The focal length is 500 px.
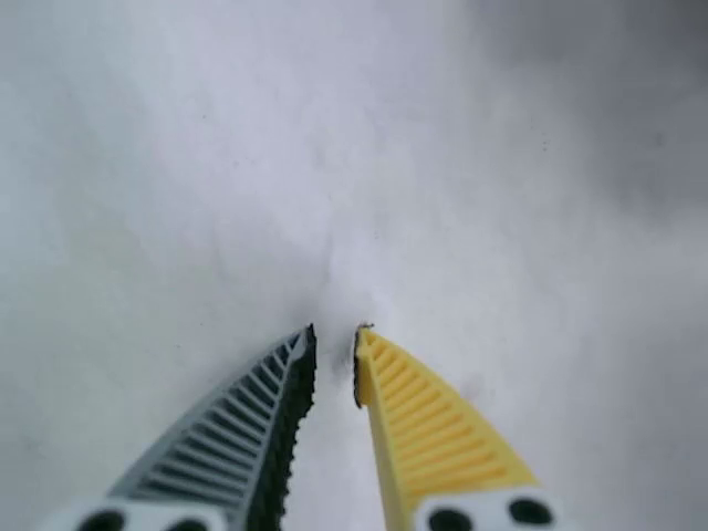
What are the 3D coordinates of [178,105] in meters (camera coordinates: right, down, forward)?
(-0.048, -0.044, 0.135)

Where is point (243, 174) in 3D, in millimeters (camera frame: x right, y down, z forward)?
(-29, -25, 131)

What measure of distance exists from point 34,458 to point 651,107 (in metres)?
0.197

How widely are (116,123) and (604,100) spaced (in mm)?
127

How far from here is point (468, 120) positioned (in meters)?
0.127

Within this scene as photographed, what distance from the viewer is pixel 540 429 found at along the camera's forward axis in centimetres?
13.3

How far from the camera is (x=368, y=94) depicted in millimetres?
129

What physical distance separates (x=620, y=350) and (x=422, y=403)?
0.062 metres

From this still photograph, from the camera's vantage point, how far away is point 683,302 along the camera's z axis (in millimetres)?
126

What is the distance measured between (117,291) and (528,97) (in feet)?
0.402

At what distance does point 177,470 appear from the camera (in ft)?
0.273

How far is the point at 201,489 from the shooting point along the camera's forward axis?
80mm

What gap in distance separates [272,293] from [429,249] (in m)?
0.044

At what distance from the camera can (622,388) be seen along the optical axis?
0.427ft

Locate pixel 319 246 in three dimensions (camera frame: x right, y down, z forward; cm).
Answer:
(-1.0, -0.6, 13.4)

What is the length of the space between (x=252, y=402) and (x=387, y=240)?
2.16 inches

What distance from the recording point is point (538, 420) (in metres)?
0.133

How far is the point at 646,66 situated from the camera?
0.398 ft
